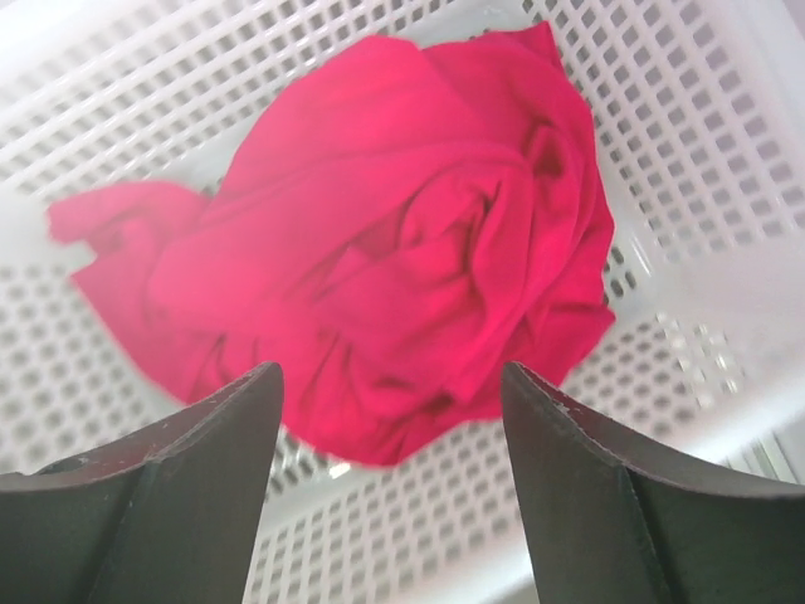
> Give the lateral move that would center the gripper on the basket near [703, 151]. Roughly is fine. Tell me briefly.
About 14 cm to the right, I think.
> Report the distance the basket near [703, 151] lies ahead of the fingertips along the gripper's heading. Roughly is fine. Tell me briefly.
Roughly 12 cm ahead of the tips.
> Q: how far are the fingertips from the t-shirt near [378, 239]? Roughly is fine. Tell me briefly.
10 cm in a straight line.
